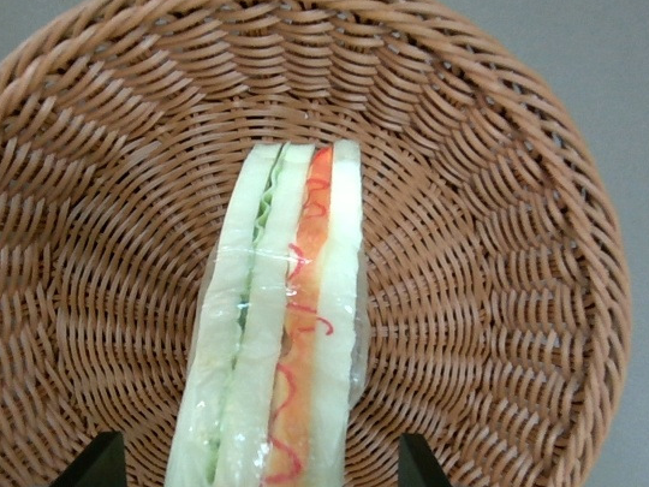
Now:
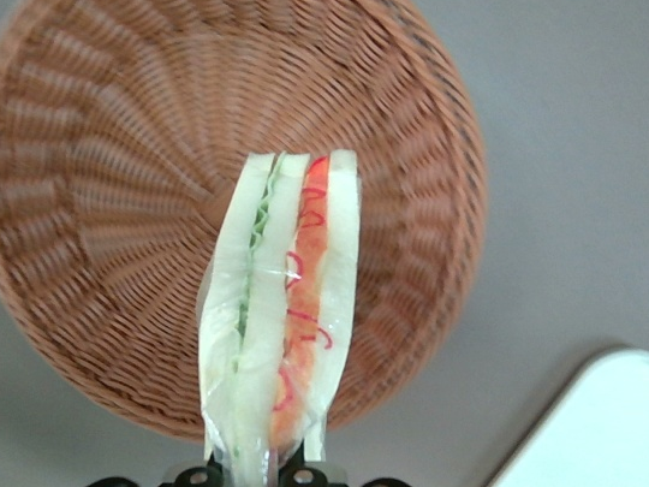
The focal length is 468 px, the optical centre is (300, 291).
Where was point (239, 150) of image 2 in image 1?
hidden
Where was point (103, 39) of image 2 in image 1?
[154, 85]
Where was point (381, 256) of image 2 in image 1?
[444, 417]
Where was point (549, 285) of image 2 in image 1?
[624, 476]
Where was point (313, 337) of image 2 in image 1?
moved
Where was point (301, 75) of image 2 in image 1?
[396, 183]
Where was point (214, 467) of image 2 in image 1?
on the gripper
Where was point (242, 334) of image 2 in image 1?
moved
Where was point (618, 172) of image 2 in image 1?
out of view
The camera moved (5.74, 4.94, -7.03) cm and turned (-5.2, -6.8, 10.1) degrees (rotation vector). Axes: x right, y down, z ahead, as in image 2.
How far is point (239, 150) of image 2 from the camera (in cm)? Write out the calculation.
In image 1: hidden, so can't triangulate
Estimated depth ≈ 29.0 cm
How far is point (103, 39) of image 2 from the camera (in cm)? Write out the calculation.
In image 1: (154, 85)
Lens distortion: small
With the camera's turn undone = (154, 85) rotated by (5.2, 6.8, -10.1) degrees = (171, 65)
Shift in x = 171 - 103 = 68 px
Pixels from centre = 171 - 300 = -129 px
Depth = (focal length * move right - pixels from centre * move ahead) / shift = (468 * 5.74 - (-129) * (-7.03)) / 68 = (2686.32 - 906.87) / 68 = 1779.45 / 68 = 26.2 cm
